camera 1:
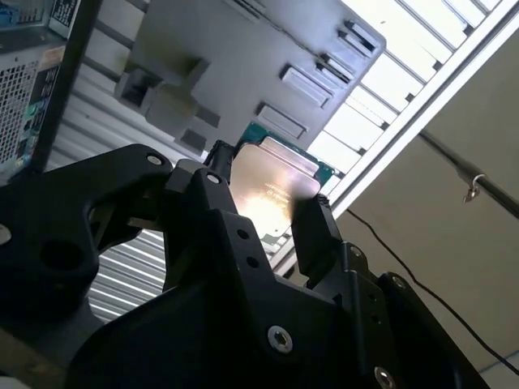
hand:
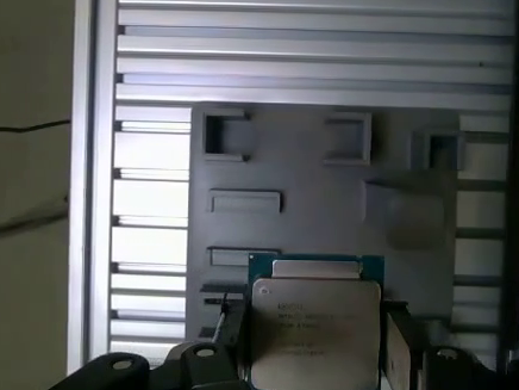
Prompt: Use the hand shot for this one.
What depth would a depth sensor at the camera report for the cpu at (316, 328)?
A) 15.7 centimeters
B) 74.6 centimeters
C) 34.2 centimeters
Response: A

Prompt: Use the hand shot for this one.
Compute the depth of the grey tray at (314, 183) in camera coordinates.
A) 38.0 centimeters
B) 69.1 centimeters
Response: A

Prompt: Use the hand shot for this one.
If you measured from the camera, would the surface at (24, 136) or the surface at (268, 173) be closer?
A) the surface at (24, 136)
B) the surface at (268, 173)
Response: B

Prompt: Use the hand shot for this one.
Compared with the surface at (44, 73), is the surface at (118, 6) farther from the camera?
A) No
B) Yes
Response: A

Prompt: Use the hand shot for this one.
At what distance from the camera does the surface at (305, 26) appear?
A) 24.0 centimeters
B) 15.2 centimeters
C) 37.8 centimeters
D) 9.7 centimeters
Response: C

